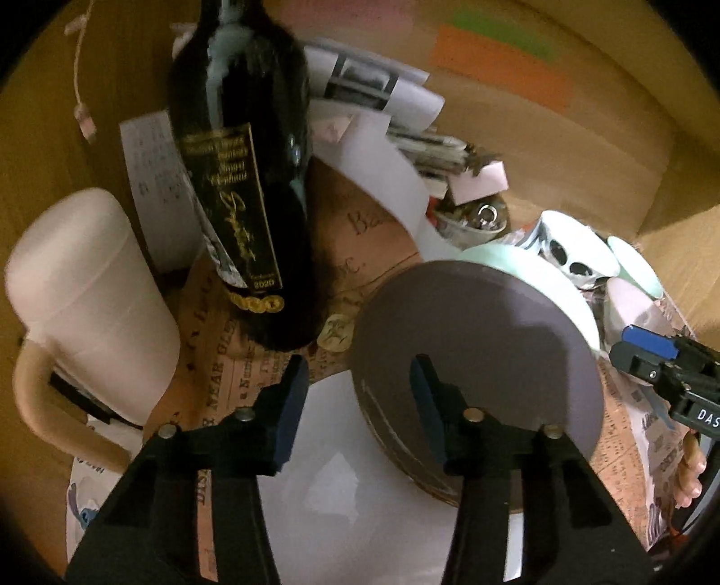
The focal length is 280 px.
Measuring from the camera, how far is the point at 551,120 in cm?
25.6

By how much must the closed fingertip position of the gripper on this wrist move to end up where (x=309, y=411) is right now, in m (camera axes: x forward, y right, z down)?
(0.018, -0.029, 0.036)

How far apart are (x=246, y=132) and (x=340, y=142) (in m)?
0.08

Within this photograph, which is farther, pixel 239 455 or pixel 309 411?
pixel 309 411

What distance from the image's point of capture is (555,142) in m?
0.28

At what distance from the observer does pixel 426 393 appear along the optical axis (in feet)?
0.32

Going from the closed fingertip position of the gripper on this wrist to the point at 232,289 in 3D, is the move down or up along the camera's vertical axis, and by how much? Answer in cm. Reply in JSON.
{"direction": "up", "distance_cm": 3.5}

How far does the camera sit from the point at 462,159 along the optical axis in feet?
0.69

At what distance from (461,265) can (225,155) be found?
0.18 meters

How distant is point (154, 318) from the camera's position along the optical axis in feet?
0.39

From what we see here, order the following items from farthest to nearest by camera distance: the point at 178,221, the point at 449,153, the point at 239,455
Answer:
the point at 449,153, the point at 178,221, the point at 239,455

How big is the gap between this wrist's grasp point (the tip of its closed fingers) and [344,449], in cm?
6.1

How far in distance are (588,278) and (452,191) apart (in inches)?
8.13

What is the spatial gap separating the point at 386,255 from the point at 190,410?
0.598 feet

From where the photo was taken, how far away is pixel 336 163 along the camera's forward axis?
164 mm

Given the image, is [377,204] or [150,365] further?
[377,204]

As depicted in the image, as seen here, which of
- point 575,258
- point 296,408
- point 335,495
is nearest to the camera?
point 296,408

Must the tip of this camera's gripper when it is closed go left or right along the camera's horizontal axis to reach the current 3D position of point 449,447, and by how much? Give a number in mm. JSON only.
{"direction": "right", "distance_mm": 26}

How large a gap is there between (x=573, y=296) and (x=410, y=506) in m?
0.28

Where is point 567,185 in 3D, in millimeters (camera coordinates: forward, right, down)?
(323, 327, -165)

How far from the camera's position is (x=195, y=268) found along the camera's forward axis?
195 mm

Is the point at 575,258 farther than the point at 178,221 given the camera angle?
Yes

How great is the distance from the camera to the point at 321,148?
14.6cm

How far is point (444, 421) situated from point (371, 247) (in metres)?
0.15

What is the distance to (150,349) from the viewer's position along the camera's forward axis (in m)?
0.12

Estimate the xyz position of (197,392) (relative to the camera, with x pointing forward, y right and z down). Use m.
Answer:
(0.158, -0.112, 0.071)

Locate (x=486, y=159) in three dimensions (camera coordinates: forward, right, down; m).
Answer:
(0.260, 0.140, -0.144)
